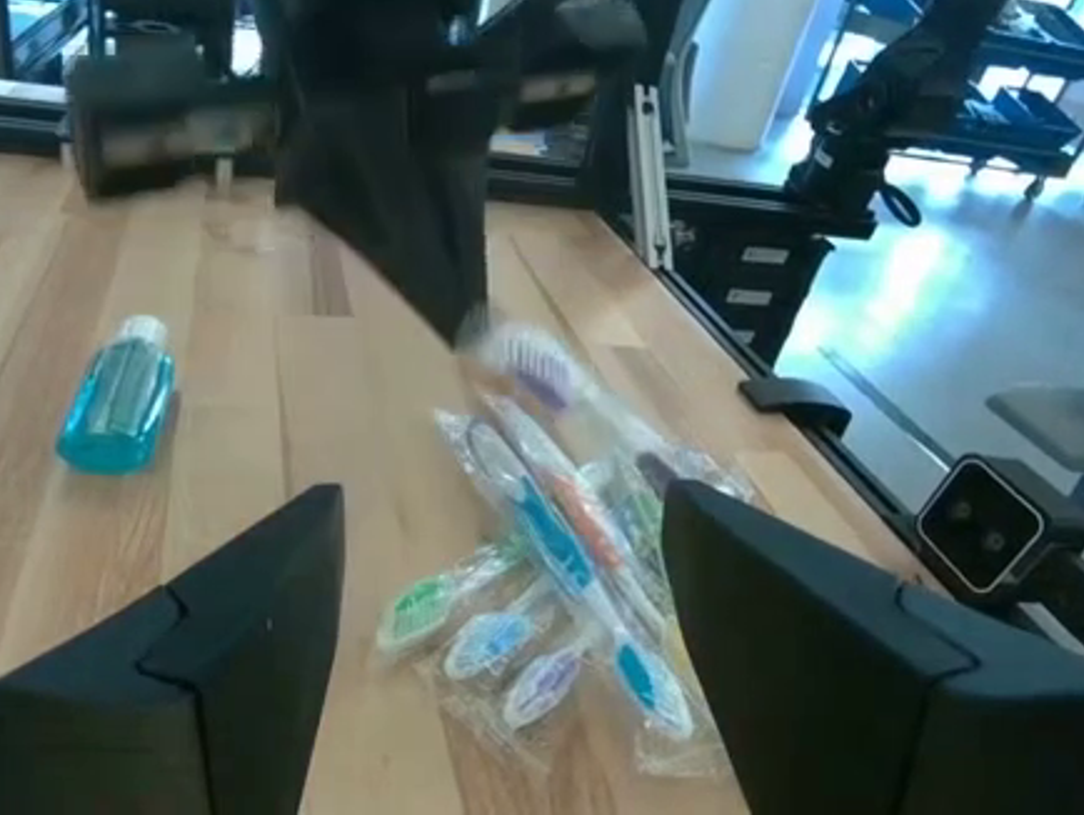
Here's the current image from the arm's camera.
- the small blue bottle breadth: 4 centimeters
